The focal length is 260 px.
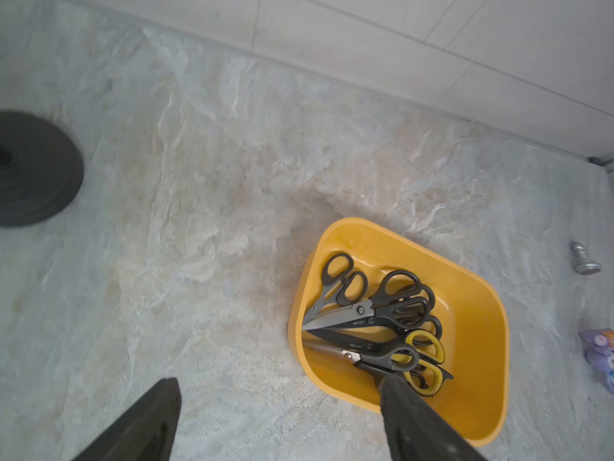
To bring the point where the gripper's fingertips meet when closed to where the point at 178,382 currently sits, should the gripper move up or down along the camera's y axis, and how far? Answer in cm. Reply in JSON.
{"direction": "down", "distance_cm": 8.0}

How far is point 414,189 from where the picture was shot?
0.394m

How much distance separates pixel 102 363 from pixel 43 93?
0.887 feet

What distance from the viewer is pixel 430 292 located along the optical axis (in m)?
0.335

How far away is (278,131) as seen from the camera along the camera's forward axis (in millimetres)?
343

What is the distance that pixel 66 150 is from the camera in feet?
0.774

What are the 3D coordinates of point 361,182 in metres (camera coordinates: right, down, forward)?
(0.073, -0.061, 0.367)

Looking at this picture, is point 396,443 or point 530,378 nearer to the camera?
point 396,443

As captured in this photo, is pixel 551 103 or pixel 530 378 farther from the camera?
pixel 551 103

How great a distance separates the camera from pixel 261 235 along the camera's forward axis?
0.297m

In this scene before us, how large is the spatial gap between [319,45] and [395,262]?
30.2cm

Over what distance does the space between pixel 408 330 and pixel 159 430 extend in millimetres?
291

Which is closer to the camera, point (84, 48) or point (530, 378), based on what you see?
point (84, 48)

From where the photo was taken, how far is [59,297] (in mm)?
213

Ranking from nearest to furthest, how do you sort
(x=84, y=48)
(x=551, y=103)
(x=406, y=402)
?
1. (x=406, y=402)
2. (x=84, y=48)
3. (x=551, y=103)

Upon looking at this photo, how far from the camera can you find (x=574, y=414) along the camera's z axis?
15.27 inches

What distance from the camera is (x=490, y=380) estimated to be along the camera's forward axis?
297 mm

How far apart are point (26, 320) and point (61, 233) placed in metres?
0.076

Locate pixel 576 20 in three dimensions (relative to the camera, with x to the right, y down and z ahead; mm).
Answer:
(360, -264, 394)

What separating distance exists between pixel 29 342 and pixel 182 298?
0.126 m

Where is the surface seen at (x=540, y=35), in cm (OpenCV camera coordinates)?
(32.9, -25.9, 41.0)

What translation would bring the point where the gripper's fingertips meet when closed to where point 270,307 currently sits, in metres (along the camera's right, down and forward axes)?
(-0.033, 0.026, 0.185)

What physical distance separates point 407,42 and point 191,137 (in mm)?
326

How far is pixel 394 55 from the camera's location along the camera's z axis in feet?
1.318

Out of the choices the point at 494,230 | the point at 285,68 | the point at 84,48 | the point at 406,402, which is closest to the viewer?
the point at 406,402

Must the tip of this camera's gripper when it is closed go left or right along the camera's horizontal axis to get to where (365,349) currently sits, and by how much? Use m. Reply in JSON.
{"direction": "right", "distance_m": 0.072}

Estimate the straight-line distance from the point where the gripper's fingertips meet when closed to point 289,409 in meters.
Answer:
0.202
